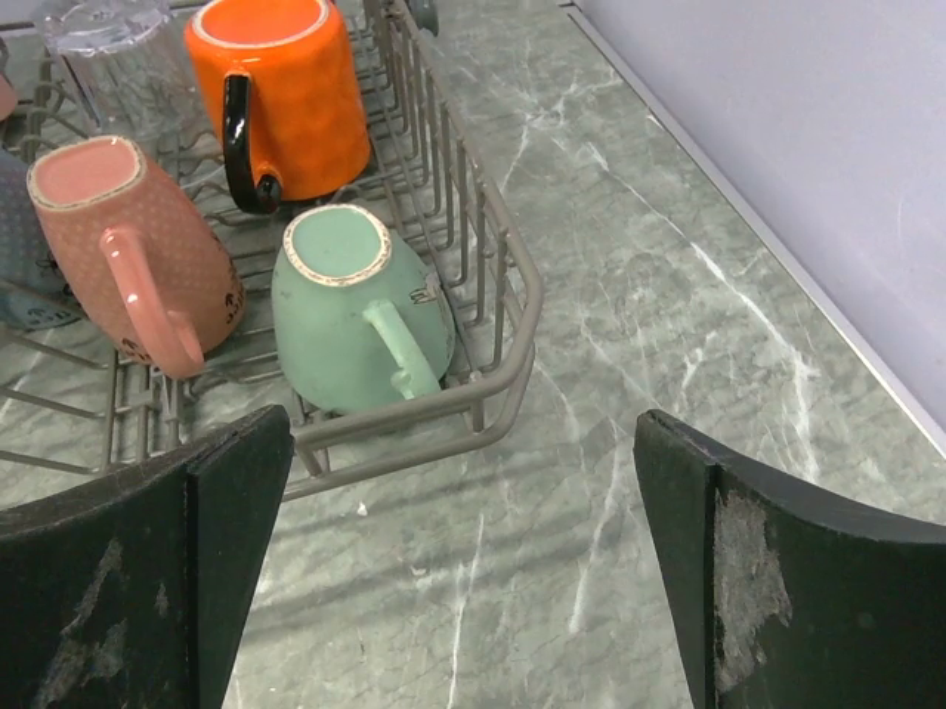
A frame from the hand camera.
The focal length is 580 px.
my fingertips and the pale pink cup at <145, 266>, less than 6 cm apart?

No

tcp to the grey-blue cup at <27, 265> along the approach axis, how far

About 12.0 cm

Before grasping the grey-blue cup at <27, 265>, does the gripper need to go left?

Yes

